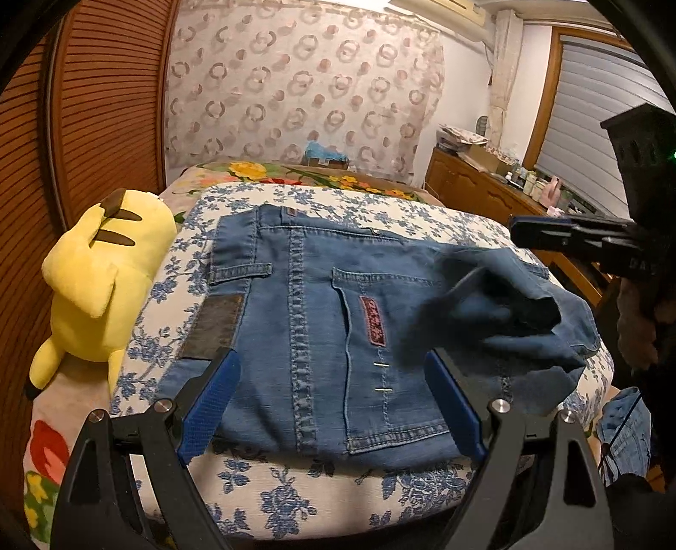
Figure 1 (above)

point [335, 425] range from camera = 132 mm
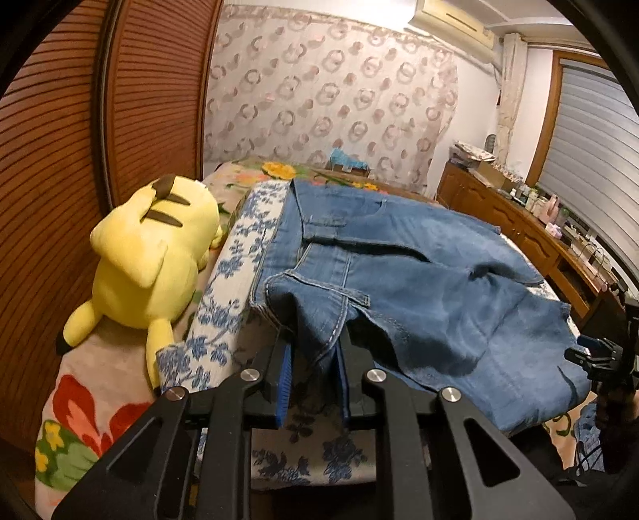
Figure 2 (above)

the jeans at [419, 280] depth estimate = 224 mm
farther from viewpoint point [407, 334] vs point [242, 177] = point [242, 177]
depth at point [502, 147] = 1514 mm
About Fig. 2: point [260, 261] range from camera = 260 mm
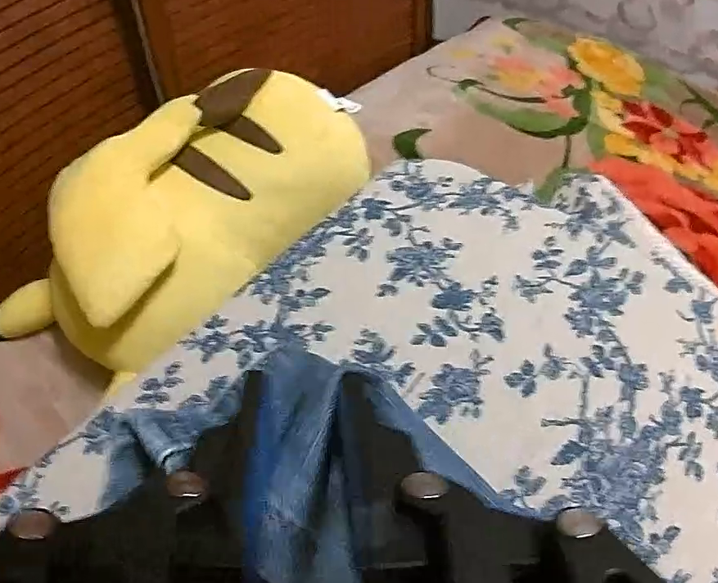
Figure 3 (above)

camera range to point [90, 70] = 571 mm
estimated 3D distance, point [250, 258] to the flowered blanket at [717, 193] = 819 mm
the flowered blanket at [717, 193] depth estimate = 755 mm
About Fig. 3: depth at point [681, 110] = 927 mm
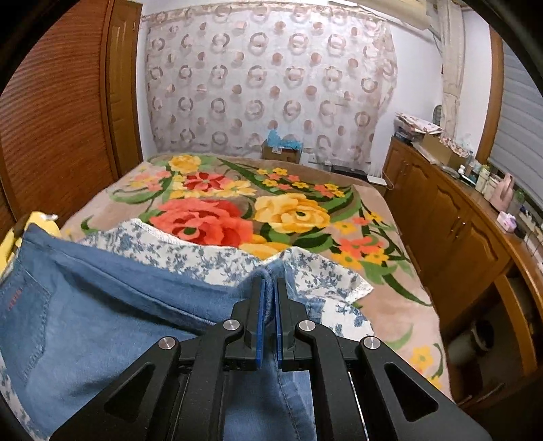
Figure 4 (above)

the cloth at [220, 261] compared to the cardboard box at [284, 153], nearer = the cloth
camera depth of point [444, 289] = 850 mm
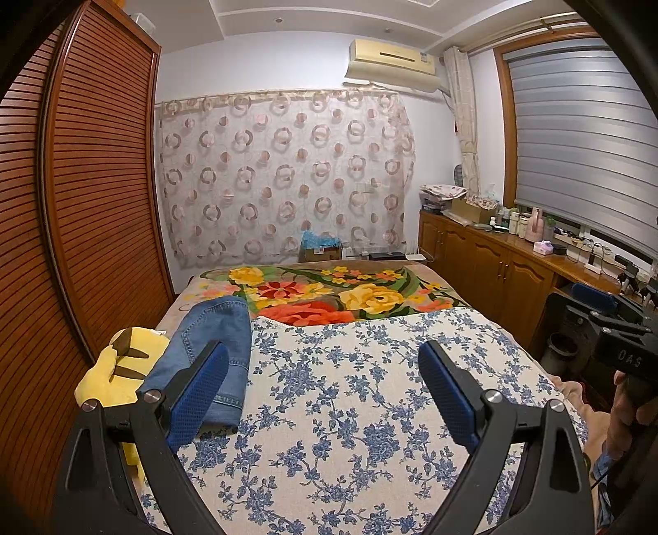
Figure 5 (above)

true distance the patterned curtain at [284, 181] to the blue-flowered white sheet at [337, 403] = 1928 mm
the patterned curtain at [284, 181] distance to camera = 1976 mm
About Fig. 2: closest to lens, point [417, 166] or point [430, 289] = point [430, 289]
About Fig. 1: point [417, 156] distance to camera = 2135 mm
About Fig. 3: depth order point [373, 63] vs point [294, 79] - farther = point [373, 63]
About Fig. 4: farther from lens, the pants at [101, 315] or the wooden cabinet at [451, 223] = the wooden cabinet
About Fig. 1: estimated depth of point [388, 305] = 216 mm
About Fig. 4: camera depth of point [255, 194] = 912 mm
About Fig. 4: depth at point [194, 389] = 44 mm
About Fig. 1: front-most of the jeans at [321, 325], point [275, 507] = point [275, 507]
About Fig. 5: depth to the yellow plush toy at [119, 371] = 427 mm
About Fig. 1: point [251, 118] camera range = 1685 mm
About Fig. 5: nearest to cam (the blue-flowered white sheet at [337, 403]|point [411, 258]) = the blue-flowered white sheet at [337, 403]
